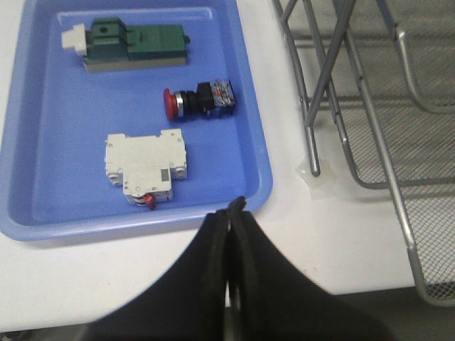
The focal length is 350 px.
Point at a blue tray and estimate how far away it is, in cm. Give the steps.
Pixel: (65, 108)
Endpoints: (6, 120), (259, 120)
Span in the image = 259 - 6 = 253 px
Actual span ≈ 26.0 cm
Depth = focal length × actual span / span in the image = 350 × 26.0 / 253 = 36.0 cm
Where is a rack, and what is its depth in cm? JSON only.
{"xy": [413, 163], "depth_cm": 39.8}
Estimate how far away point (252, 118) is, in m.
0.378
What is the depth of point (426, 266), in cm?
35.3
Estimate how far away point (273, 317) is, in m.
0.061
